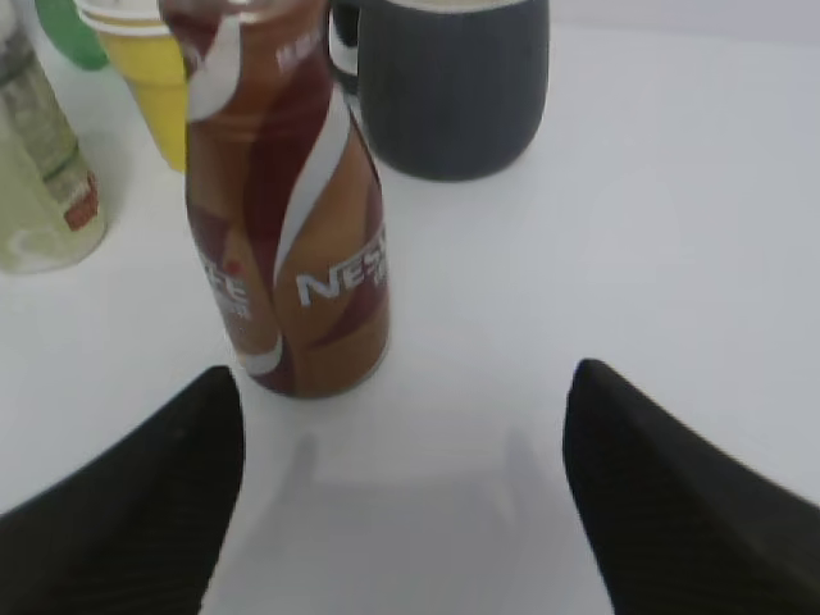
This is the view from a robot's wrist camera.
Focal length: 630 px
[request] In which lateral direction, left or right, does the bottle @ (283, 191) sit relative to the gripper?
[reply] The answer is left.
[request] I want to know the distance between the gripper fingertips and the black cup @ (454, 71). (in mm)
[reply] It measures 170 mm.
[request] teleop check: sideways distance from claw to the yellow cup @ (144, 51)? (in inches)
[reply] From here, 4 in left.
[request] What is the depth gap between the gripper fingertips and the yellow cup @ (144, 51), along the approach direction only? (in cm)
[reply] It's 17 cm.
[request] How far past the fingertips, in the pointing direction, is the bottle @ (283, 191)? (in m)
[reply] 0.05 m along the approach axis.
